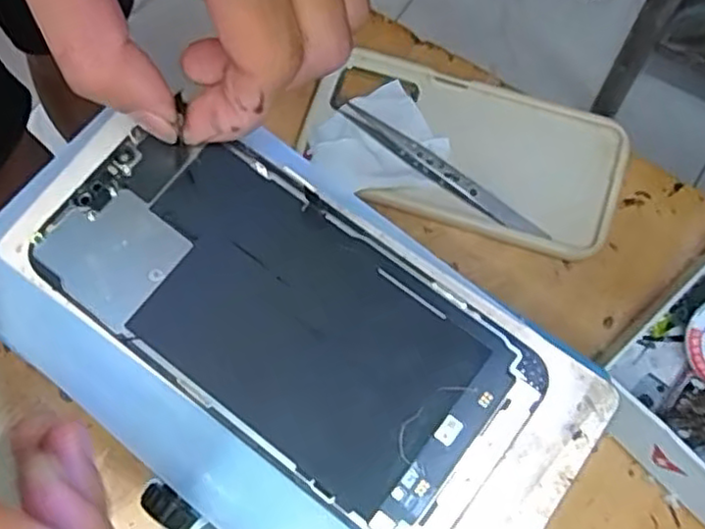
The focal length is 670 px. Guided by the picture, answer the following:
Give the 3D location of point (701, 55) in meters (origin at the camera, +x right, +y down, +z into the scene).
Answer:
(0.487, -0.288, 0.993)

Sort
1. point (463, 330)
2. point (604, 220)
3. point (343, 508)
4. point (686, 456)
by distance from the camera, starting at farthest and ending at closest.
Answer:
point (604, 220) > point (686, 456) > point (463, 330) > point (343, 508)

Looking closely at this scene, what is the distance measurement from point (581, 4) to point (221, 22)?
1276 millimetres

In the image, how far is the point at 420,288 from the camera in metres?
0.21

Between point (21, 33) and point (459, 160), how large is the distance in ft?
1.77

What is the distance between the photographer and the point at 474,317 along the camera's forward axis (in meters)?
0.21

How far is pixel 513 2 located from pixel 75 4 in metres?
1.25

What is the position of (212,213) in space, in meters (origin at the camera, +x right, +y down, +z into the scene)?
(-0.046, -0.016, 0.221)

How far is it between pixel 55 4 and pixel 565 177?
27.1 cm

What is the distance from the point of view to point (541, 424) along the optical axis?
20.1 centimetres

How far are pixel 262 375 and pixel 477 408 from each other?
6.6 cm

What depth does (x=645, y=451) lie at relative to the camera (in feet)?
1.02

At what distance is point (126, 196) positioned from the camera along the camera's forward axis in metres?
0.22

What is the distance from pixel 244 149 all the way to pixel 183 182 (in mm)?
23

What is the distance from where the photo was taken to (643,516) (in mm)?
319

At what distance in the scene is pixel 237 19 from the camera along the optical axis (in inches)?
7.44

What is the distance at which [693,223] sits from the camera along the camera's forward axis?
373 mm

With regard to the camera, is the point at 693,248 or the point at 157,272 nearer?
the point at 157,272

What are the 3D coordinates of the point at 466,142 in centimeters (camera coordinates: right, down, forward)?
(6.2, -6.5, 38.2)

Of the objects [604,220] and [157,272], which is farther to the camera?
[604,220]

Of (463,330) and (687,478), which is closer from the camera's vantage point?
(463,330)

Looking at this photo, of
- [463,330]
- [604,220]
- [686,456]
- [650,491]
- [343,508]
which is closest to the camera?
[343,508]

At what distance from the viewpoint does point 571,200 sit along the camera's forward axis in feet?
1.22
